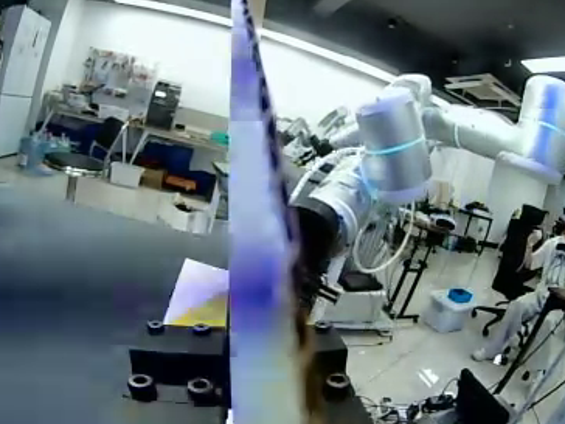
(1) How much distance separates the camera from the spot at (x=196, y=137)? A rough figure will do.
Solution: Roughly 167 in.
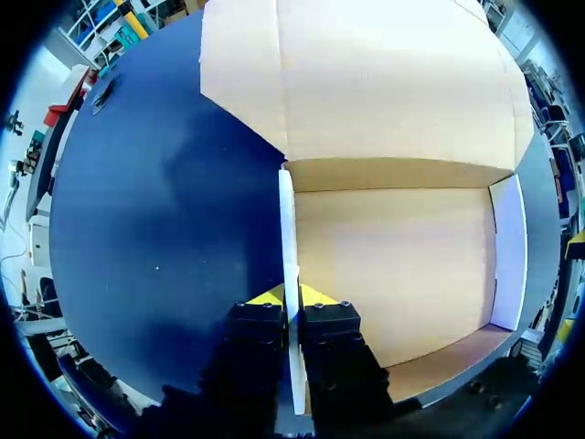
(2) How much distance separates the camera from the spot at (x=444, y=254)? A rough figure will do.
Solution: Roughly 4 in.
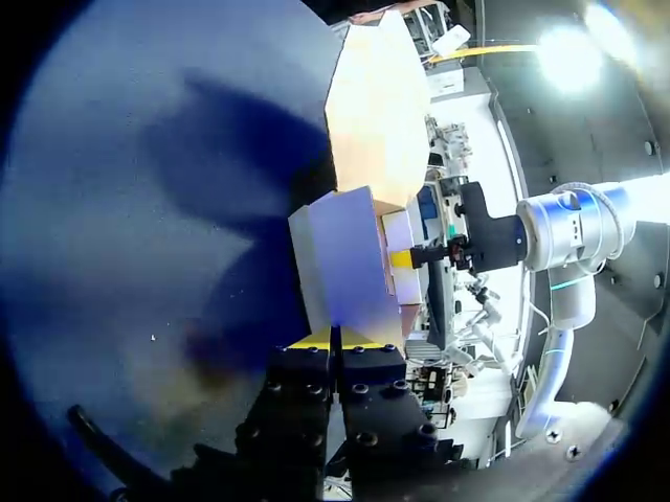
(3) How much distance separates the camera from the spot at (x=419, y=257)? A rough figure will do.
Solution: Roughly 11 in.
